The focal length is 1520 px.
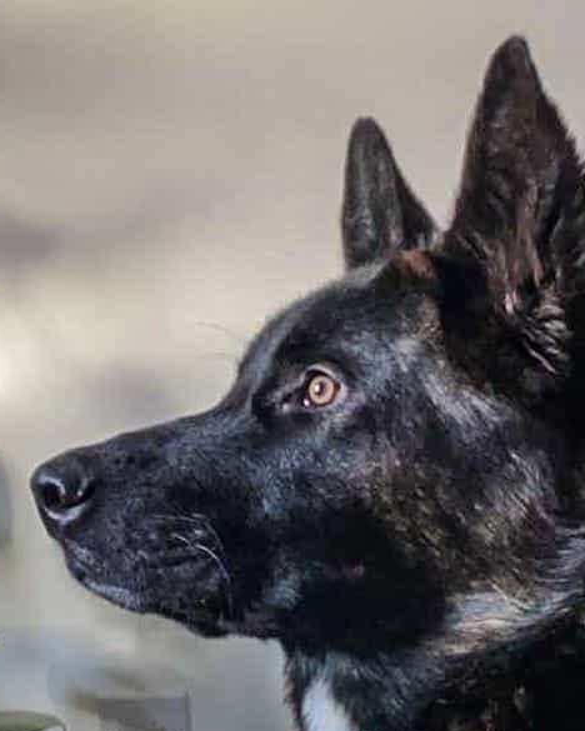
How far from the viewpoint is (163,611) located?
1138mm

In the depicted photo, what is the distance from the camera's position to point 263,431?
1139 millimetres

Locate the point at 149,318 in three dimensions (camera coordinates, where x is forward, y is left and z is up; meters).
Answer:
(1.91, 0.18, 0.06)

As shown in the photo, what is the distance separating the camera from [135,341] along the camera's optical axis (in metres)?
1.91

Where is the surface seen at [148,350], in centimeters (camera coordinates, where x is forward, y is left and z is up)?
(191, 18, 2)

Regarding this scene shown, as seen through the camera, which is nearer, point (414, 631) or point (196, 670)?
point (414, 631)

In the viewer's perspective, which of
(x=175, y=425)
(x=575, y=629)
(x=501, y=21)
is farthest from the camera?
(x=501, y=21)

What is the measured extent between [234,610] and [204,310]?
836 mm

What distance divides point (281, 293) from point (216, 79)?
0.89ft

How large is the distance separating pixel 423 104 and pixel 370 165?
24.2 inches

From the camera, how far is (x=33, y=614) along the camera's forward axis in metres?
1.91

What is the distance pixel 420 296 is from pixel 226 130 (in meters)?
0.87

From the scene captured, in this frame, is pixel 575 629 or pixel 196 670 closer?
pixel 575 629

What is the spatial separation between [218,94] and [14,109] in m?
0.26

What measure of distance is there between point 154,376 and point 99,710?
43 centimetres

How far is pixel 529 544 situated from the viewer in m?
1.02

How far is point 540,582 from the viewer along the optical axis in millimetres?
1007

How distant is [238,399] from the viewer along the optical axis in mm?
1181

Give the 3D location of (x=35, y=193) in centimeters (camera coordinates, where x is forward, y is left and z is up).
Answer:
(193, 32, 21)

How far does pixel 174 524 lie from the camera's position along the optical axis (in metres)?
1.12

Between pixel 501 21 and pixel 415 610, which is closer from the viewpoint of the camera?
pixel 415 610

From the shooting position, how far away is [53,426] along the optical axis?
192 cm

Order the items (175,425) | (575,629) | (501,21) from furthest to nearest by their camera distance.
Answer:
(501,21) → (175,425) → (575,629)
